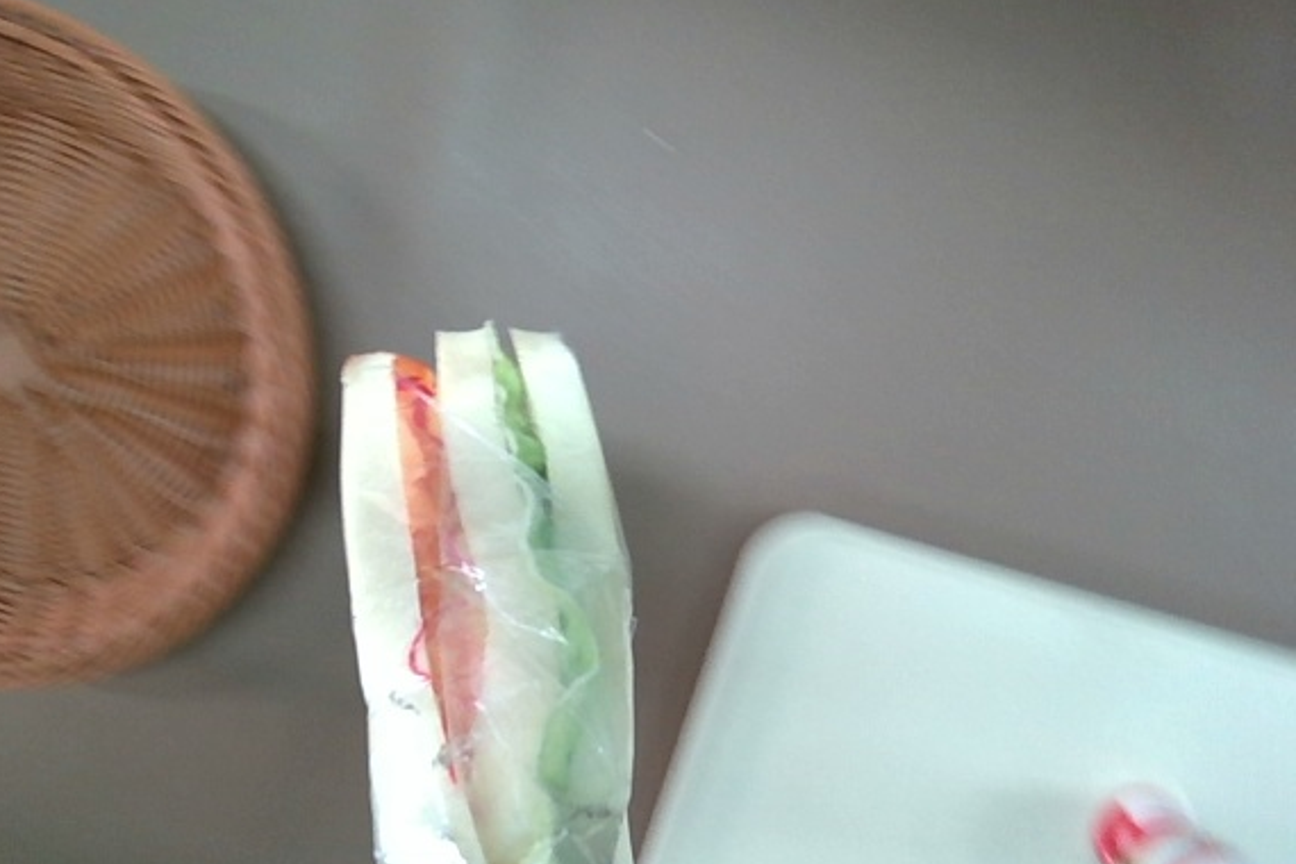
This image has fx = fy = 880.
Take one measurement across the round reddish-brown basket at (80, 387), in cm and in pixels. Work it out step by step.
Actual span ≈ 27.4 cm
Edge pixels: (77, 23), (77, 678)
Span in the image = 678 - 23 = 655 px
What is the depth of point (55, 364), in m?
0.41
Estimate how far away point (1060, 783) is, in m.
0.46
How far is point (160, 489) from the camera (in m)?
0.42
